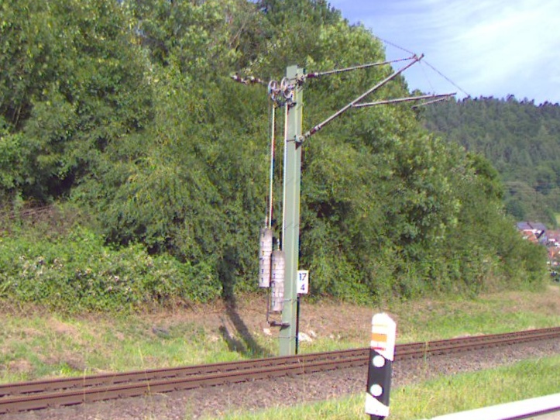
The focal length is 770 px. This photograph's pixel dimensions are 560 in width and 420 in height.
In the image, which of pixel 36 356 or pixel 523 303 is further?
pixel 523 303

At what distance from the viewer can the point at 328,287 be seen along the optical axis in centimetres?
3614

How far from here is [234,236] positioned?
98.3 ft

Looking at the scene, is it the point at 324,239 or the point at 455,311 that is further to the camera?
the point at 455,311

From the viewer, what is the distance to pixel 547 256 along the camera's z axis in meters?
80.7

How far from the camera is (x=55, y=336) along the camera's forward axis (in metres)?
18.8

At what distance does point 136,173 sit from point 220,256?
451 cm

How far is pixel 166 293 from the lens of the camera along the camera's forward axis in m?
25.8

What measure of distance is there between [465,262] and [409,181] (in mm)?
10650

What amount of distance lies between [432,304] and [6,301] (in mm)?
28114

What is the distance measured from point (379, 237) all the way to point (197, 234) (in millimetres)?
10121

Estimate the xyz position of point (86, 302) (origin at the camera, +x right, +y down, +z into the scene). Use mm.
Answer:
(-5767, 2654, 22600)

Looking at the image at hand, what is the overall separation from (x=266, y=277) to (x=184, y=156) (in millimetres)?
9458

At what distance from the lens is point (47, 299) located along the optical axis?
21.0 metres

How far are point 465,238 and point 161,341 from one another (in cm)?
3619

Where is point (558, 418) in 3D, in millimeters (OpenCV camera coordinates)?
(2036, 1518, 6238)

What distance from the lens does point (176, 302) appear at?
26.1m

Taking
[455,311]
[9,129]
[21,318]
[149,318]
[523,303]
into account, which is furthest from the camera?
[523,303]

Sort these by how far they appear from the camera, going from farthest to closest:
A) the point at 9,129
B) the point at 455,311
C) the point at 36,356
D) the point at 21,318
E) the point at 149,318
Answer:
1. the point at 455,311
2. the point at 9,129
3. the point at 149,318
4. the point at 21,318
5. the point at 36,356

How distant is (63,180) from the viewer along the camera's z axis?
118 ft

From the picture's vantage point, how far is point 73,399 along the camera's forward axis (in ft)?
31.0

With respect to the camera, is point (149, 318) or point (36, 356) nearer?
point (36, 356)

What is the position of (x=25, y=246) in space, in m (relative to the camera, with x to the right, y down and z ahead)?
(-7.92, 1.05, 23.28)
